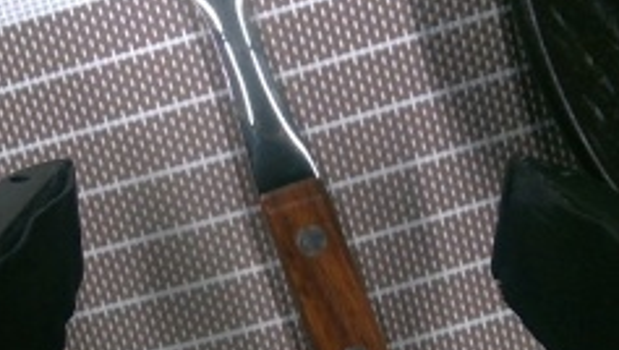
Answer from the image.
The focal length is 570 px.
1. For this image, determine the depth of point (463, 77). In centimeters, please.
12.3cm
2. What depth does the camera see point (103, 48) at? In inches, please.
4.4in
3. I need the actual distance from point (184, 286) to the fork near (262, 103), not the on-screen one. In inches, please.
1.7in
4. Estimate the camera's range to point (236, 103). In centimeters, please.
11.6cm
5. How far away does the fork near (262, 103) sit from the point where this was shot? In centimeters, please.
11.7cm
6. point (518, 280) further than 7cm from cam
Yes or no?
Yes
